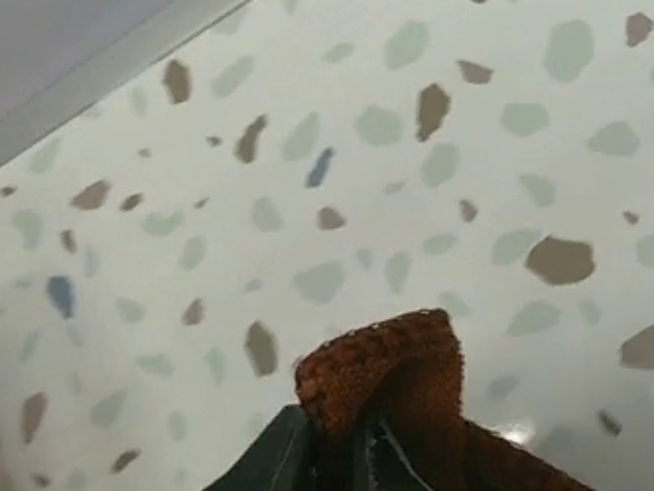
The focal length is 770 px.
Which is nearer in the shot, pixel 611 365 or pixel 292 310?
pixel 611 365

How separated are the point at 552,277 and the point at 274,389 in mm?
107

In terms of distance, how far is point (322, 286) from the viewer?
10.93 inches

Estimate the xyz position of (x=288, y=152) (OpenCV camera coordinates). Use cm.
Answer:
(-1.4, -3.4, 29.5)

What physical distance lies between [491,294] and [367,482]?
0.512ft

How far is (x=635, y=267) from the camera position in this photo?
22.9 cm

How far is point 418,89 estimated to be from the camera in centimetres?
27.5

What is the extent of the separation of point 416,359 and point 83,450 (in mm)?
219

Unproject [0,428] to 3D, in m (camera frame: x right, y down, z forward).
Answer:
(-0.141, 0.080, 0.337)

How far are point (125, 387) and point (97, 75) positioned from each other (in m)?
0.139

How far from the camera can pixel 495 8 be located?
26.7 centimetres

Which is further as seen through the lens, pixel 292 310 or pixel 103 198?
pixel 103 198

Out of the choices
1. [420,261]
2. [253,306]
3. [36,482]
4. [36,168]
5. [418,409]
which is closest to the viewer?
[418,409]

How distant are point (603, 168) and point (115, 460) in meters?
0.215

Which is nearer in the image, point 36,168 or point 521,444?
point 521,444

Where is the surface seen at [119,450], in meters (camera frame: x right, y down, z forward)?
(-0.082, 0.082, 0.306)

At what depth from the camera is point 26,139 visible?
0.364m

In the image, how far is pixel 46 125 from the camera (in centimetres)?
35.9

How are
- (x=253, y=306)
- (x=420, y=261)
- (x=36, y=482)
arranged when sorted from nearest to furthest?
(x=420, y=261) < (x=253, y=306) < (x=36, y=482)

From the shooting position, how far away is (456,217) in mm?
259

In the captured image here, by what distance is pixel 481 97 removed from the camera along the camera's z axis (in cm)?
26.3

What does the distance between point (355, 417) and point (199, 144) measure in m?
0.203

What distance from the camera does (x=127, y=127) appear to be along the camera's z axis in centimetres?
33.5
